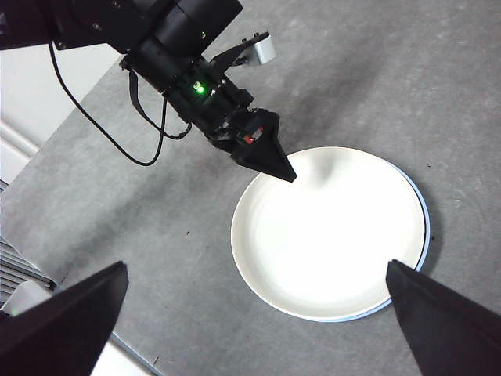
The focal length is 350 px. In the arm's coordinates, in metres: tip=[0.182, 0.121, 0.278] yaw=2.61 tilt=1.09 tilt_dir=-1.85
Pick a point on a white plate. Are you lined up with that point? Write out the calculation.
White plate: pixel (329, 236)
Where the gripper would land if lowered straight down: below the image
Gap right in the image ≈ -0.023 m
Gap up in the image ≈ 0.147 m
Image right, in the arm's axes = (cos(yaw), sin(yaw)) = (cos(2.61), sin(2.61)) = (-0.862, 0.507)
Image up, in the arm's axes = (-sin(yaw), cos(yaw)) = (-0.507, -0.862)
Move = gap right × image right + gap up × image up = -0.023 × (-0.862, 0.507) + 0.147 × (-0.507, -0.862) = (-0.055, -0.138) m
Goal = tip + move = (0.182, 0.121) + (-0.055, -0.138) = (0.127, -0.017) m
Length of the move = √((-0.055)² + (-0.138)²) = 0.149 m
Lined up (within 0.02 m)? 0.149 ≥ 0.02, so no
